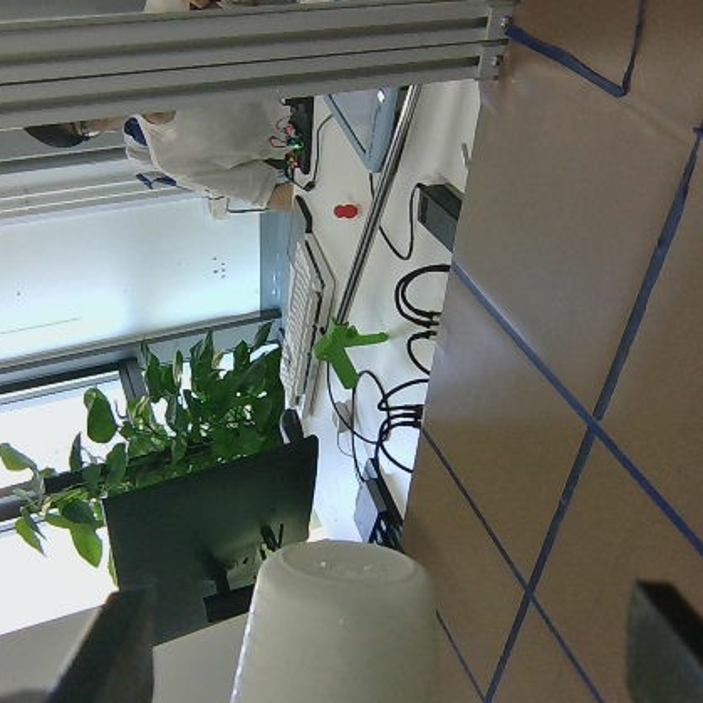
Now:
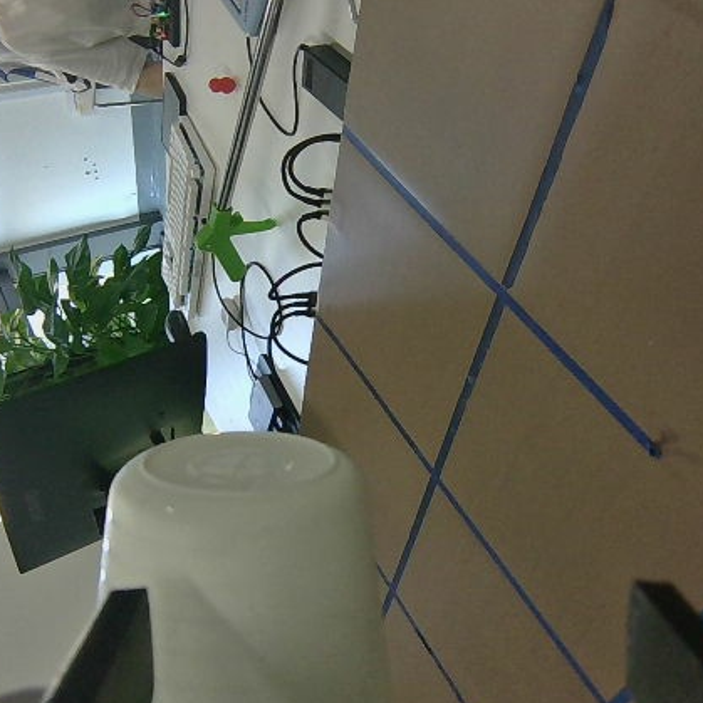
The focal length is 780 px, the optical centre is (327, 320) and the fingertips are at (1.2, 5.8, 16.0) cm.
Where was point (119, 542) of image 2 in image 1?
[260, 625]
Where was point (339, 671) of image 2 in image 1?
out of view
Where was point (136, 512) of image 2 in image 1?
[277, 599]
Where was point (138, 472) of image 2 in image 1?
[280, 565]
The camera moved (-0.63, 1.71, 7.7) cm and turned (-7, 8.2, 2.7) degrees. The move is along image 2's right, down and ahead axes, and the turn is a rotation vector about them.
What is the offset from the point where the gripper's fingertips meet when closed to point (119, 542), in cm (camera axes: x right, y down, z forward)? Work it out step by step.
Match in image 1: (260, 625)
Lens distortion: small
With the camera's turn undone = (260, 625) rotated by (7, -8.2, -2.7) degrees = (162, 530)
Shift in x = 162 - 119 = 43 px
Pixels from centre = 162 - 327 = -165 px
Depth = (focal length * move right - pixels from centre * move ahead) / shift = (780 * (-0.63) - (-165) * 7.7) / 43 = (-491.4 - (-1270.5)) / 43 = 779.1 / 43 = 18.1 cm
Right of the camera = (x - centre x) * depth / focal length = (119 - 327) * 18.1 / 780 = -4.8 cm
Down from the camera = (y - centre y) * depth / focal length = (542 - 320) * 18.1 / 780 = 5.2 cm
Offset = (right, down, depth) - fingertips = (-4.8, 5.2, 18.1) - (1.2, 5.8, 16.0) = (-6.0, -0.6, 2.1) cm
Would closing now pinch that exact spot? no
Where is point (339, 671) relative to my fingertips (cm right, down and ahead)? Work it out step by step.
Match in image 1: out of view, so can't triangulate
Depth by eye ~ 18.1 cm
Right of the camera = (x - centre x) * depth / focal length = (339 - 327) * 18.1 / 780 = 0.3 cm
Down from the camera = (y - centre y) * depth / focal length = (671 - 320) * 18.1 / 780 = 8.1 cm
Offset = (right, down, depth) - fingertips = (0.3, 8.1, 18.1) - (1.2, 5.8, 16.0) = (-0.9, 2.3, 2.1) cm
Would closing now pinch that exact spot? no
